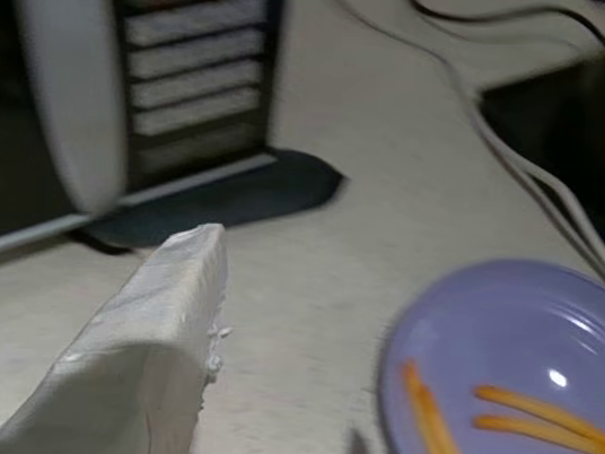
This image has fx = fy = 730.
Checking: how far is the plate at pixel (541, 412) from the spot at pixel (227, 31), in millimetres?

~271 millimetres

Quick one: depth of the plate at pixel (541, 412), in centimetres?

~41.1 centimetres

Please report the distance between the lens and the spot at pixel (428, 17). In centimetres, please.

~60.7 centimetres

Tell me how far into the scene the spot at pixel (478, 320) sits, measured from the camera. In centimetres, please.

~43.8 centimetres

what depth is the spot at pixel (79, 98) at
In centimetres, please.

~33.6 centimetres

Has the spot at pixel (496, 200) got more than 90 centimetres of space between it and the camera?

Nope

